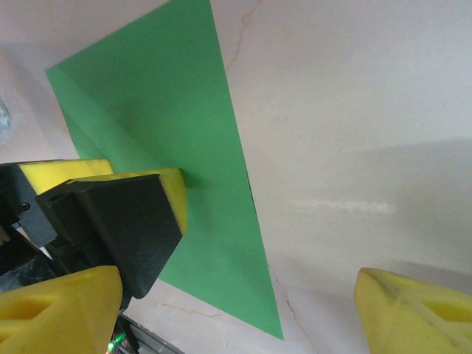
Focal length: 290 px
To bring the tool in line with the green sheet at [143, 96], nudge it left.
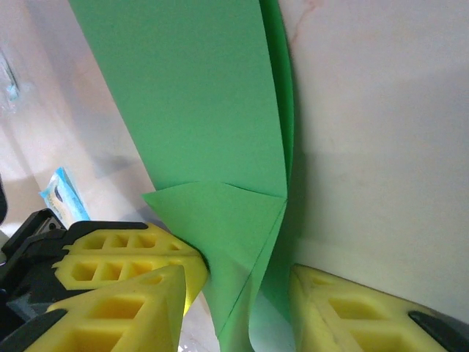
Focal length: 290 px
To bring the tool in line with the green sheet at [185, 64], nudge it left.
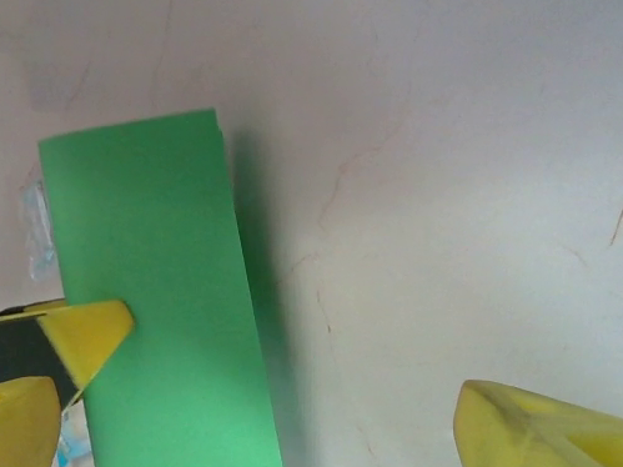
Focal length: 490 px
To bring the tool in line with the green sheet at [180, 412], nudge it left.
